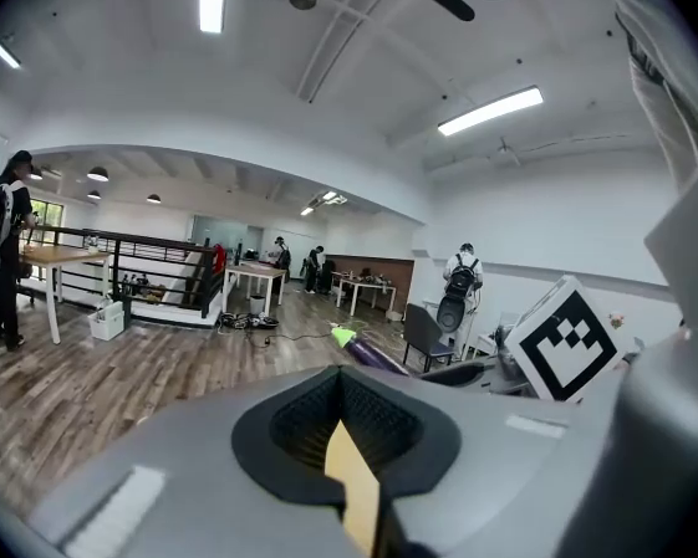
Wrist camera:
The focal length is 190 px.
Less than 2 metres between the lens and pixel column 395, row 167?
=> No.
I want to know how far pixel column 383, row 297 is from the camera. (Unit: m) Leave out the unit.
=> 5.13
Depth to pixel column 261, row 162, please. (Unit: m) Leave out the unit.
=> 2.09
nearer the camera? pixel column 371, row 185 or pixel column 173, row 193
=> pixel column 371, row 185
